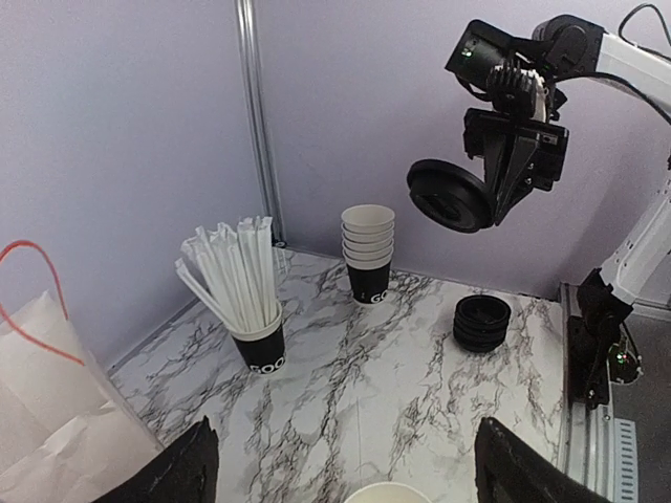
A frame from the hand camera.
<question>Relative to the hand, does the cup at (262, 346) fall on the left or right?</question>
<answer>left</answer>
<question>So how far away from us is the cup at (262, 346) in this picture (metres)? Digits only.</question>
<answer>0.482</answer>
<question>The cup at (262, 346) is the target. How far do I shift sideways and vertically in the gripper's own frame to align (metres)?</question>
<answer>left 0.115; down 0.226</answer>
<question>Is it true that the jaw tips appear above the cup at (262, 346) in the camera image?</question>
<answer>no</answer>
